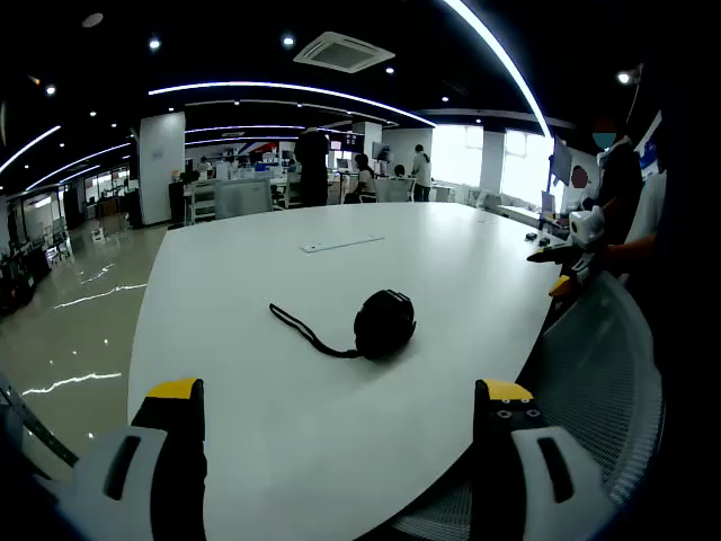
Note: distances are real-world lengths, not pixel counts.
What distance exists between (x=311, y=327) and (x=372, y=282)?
19.8 cm

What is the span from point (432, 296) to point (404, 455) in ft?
1.128

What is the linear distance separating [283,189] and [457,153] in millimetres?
4526

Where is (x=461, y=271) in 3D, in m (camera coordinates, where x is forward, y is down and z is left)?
(0.613, -0.009, -0.316)

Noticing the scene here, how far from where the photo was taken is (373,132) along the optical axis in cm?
640.7

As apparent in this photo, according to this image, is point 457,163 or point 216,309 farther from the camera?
point 457,163

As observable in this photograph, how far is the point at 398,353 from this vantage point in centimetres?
32.8

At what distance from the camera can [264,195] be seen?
1.676 metres

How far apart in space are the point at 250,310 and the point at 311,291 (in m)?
0.129

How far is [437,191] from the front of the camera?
5070mm

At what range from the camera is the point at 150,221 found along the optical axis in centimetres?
364.4

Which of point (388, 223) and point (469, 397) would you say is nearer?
point (469, 397)

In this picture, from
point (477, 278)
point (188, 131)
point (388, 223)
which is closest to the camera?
point (477, 278)

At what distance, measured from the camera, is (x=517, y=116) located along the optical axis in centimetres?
333.3

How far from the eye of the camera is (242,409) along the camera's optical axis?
0.732 ft

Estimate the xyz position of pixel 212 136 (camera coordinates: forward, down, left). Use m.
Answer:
(5.020, -3.815, 3.781)

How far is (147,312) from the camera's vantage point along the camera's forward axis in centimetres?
34.5
